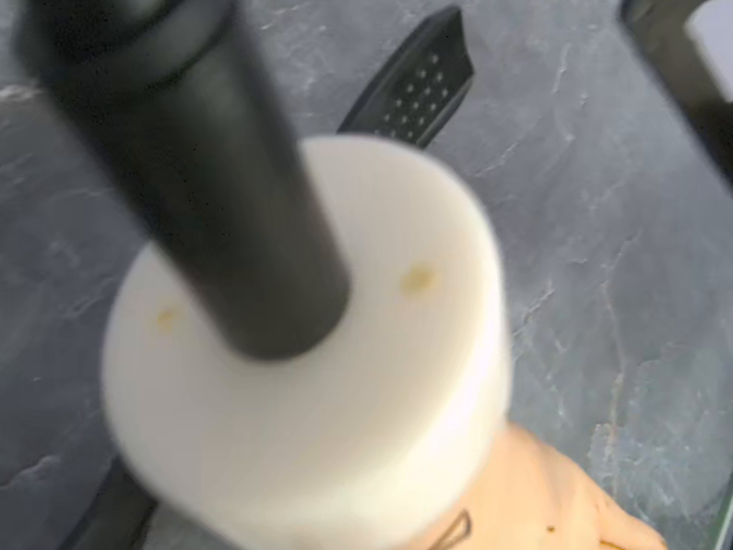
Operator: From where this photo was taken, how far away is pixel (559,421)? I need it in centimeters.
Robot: Maybe 25.3 centimeters.
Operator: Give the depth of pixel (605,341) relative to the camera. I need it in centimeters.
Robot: Pixel (605,341) sits about 30.1 centimeters away.
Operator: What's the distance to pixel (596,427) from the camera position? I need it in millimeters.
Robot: About 273 millimeters.
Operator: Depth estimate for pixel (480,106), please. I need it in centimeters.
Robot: Somewhere near 28.1 centimeters.
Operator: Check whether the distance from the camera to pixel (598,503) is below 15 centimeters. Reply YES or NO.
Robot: NO.
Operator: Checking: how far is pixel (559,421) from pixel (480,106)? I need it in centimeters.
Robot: roughly 13.0 centimeters
